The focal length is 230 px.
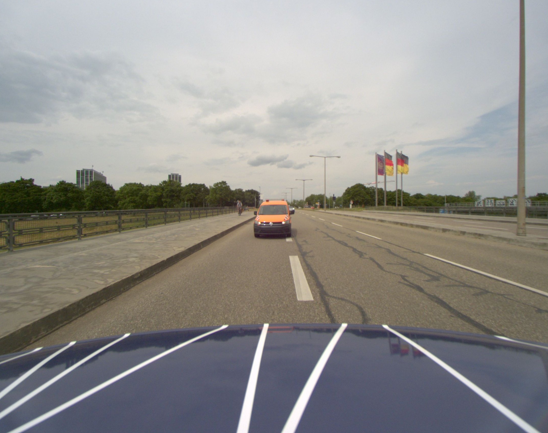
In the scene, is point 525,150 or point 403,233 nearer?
point 525,150

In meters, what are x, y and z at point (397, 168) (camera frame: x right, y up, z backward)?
(39.98, 15.63, -75.72)

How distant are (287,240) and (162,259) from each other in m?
5.97

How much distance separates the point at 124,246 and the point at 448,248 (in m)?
11.4

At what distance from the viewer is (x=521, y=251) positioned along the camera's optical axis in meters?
7.63

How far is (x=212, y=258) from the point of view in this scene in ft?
24.1

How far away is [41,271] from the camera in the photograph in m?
5.10

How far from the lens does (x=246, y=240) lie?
11.1 m

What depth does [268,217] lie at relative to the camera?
1234cm

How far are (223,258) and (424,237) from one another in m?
9.28

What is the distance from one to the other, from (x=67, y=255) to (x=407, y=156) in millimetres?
89322

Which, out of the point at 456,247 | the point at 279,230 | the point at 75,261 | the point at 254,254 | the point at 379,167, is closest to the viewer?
the point at 75,261

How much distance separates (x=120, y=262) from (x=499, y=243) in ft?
39.9

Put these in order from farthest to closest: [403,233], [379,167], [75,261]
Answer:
[379,167] > [403,233] > [75,261]

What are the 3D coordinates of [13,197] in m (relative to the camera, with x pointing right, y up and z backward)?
(-84.59, 6.23, -72.06)

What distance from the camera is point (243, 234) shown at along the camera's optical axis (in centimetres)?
1301

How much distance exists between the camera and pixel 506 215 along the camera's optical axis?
25.7 m

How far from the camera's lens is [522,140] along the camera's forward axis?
8141mm

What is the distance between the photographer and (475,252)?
7.79 metres

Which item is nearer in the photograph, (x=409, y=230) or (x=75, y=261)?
(x=75, y=261)

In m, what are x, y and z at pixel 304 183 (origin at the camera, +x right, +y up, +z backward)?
(10.17, 11.02, -77.66)

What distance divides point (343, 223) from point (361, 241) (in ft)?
29.4

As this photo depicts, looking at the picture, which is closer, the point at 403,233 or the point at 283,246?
the point at 283,246
